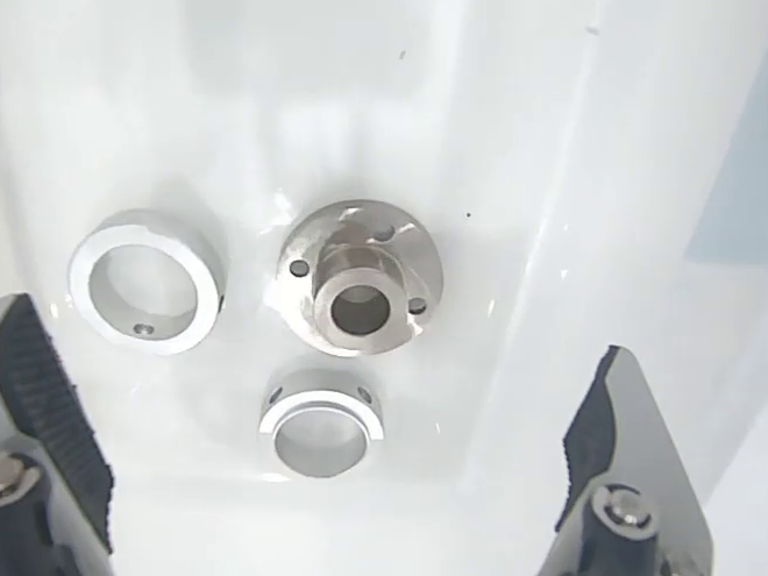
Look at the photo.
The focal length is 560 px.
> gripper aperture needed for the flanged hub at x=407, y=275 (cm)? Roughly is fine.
It measures about 6 centimeters.
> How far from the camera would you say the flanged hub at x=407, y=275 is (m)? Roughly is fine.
That's 0.18 meters.
